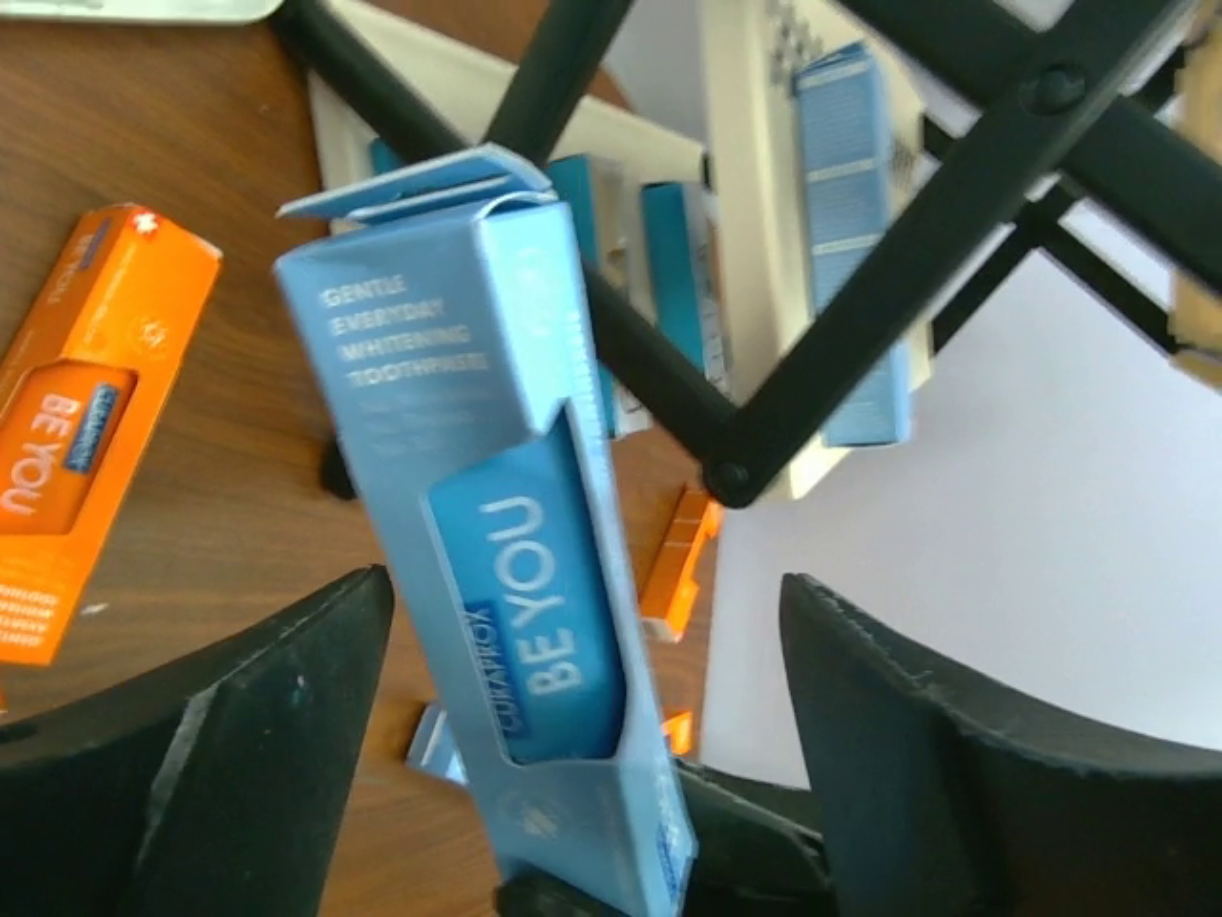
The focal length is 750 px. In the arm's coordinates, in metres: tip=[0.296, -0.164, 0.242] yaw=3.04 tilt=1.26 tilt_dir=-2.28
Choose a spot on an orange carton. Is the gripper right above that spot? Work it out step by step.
Orange carton: at (96, 354)
Where the gripper would land: (68, 552)
Offset right in the picture ≈ 0.004 m
Offset up in the picture ≈ 0.068 m
Picture right, in the arm's axes = (cos(yaw), sin(yaw)) = (cos(3.04), sin(3.04)) = (-0.995, 0.101)
Picture up, in the arm's axes = (-sin(yaw), cos(yaw)) = (-0.101, -0.995)
Move = offset right · picture right + offset up · picture up = 0.004 · (-0.995, 0.101) + 0.068 · (-0.101, -0.995) = (-0.011, -0.067) m
New position = tip + move = (0.296, -0.164) + (-0.011, -0.067) = (0.285, -0.231) m
Length of the move = √((-0.011)² + (-0.067)²) = 0.068 m
Lined up (within 0.02 m)? 0.068 ≥ 0.02, so no
